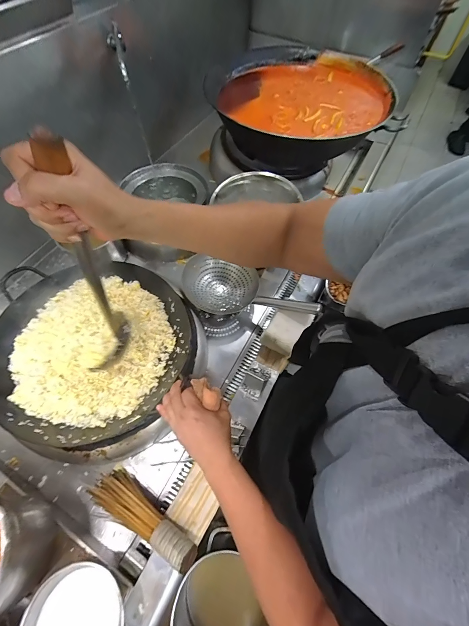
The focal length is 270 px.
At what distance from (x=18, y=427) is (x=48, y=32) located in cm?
101.3

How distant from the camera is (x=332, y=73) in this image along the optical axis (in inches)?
42.05

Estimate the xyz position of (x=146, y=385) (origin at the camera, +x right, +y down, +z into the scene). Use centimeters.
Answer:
(-20.2, 16.6, 62.4)

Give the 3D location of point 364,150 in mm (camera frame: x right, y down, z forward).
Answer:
(622, -778, 1291)

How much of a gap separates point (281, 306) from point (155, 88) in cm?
118.4

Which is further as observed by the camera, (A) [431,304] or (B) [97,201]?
(B) [97,201]

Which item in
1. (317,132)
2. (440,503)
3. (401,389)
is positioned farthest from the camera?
(317,132)

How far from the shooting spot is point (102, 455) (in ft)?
2.044

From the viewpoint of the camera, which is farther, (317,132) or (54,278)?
(317,132)

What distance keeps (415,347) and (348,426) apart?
0.092m

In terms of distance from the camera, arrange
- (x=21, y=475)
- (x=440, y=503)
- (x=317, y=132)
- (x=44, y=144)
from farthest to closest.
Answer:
1. (x=317, y=132)
2. (x=21, y=475)
3. (x=44, y=144)
4. (x=440, y=503)

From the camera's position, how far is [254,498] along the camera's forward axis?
397 mm

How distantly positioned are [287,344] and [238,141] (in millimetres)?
789

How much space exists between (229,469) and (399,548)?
0.294 m

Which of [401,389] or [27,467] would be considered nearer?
[401,389]

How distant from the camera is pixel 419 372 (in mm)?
176

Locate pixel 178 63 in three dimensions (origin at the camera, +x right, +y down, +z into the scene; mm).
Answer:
(-229, -1018, 1106)

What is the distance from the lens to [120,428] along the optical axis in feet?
1.753

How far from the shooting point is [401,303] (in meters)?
0.211

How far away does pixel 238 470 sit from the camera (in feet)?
1.385

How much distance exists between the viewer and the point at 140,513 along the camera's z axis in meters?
0.567

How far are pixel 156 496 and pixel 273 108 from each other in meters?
1.264

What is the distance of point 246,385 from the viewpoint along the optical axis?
0.712m
